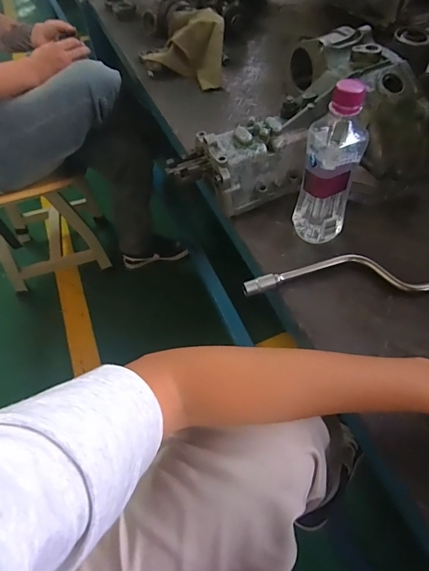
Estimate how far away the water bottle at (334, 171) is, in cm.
46.3
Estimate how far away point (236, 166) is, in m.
0.518
